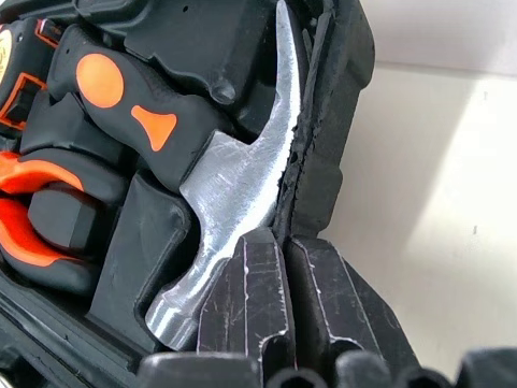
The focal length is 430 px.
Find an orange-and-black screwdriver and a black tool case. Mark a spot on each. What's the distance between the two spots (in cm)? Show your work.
Orange-and-black screwdriver: pixel (168, 126), depth: about 13.7 cm
Black tool case: pixel (202, 29), depth: about 14.1 cm
Difference in the image plane: about 3.5 cm
Depth difference = 14.1 - 13.7 = 0.4 cm
Distance = sqrt(difference in the image plane^2 + depth difference^2) = sqrt(3.5^2 + 0.4^2) = 3.5 cm
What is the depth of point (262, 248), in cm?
8.8
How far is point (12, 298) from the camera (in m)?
0.16
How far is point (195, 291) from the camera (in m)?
0.12
